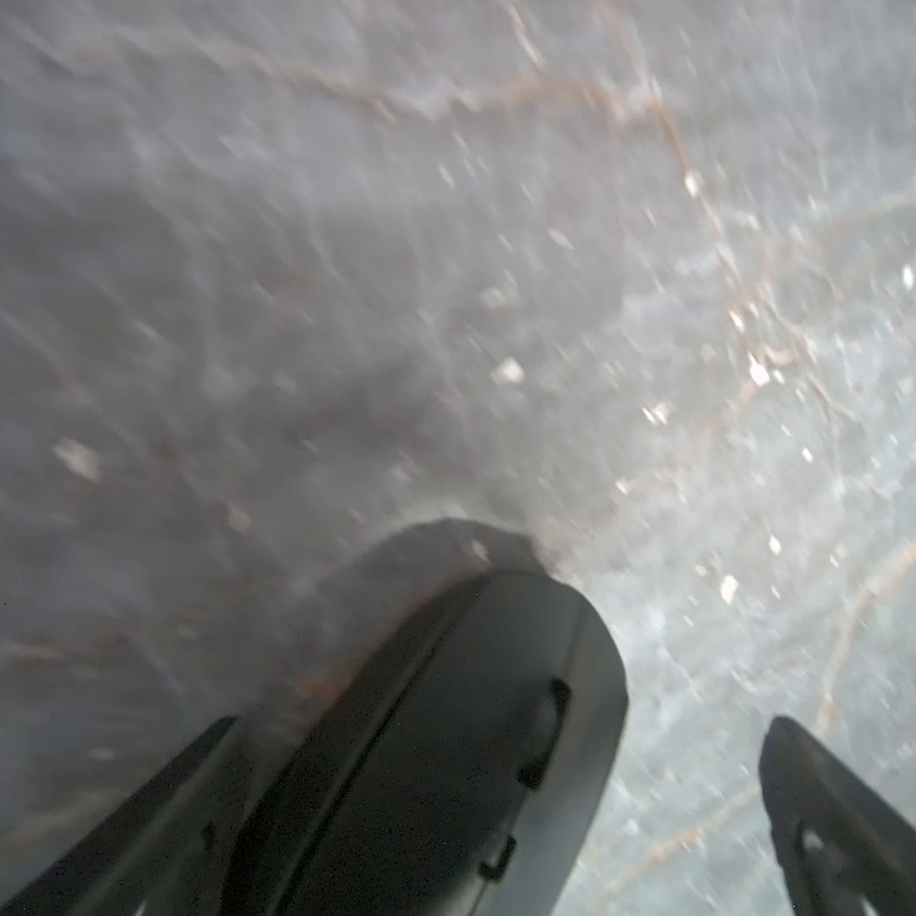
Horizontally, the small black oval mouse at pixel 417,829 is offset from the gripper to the left.
